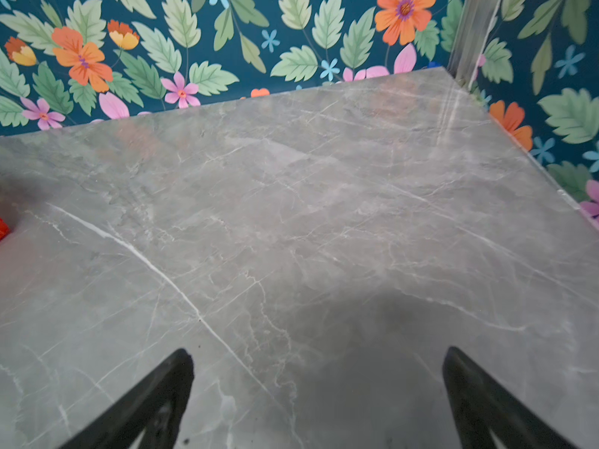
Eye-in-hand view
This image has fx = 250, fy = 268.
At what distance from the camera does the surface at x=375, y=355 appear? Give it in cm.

16.8 centimeters

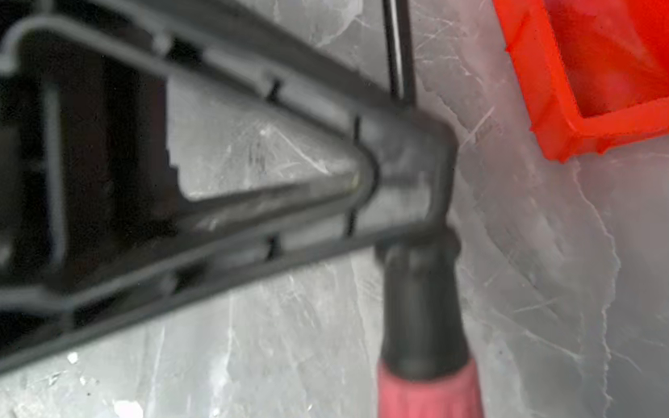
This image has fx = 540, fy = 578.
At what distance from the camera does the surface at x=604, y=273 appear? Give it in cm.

27.4 centimeters

